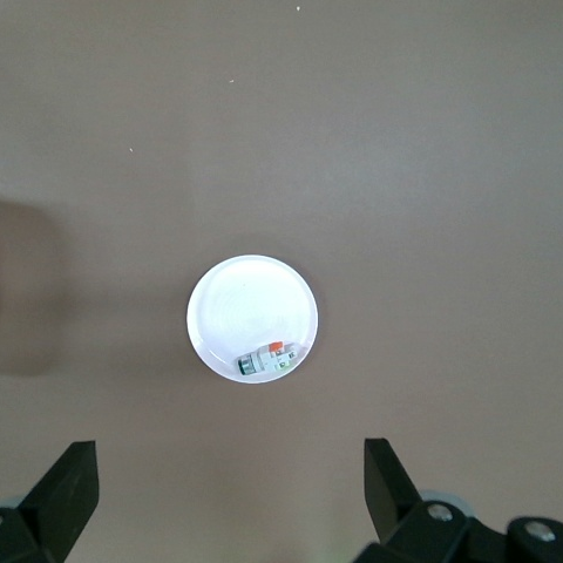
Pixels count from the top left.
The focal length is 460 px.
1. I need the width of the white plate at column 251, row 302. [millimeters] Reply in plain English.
The estimated width of the white plate at column 251, row 302 is 184 mm.
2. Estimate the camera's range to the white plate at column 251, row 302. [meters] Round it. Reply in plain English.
Along the camera's viewing axis, the white plate at column 251, row 302 is 0.65 m out.
